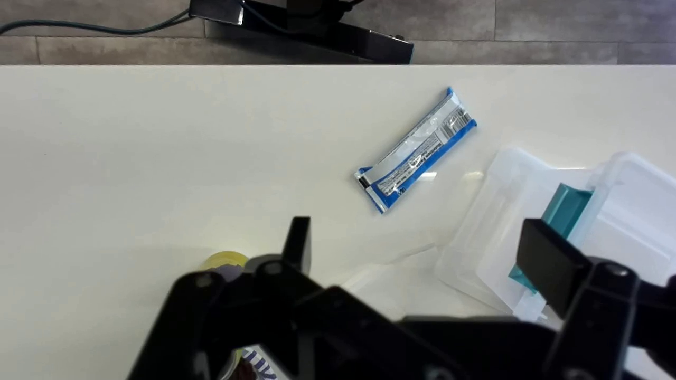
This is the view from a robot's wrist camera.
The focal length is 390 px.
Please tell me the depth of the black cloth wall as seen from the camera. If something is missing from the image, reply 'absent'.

absent

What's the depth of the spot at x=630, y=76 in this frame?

Approx. 41.6 centimeters

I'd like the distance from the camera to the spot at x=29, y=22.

Approx. 109.8 centimeters

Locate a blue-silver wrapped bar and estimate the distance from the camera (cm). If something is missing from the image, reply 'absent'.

x=417, y=150, 38.4 centimeters

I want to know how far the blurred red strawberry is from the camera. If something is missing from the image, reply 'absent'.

absent

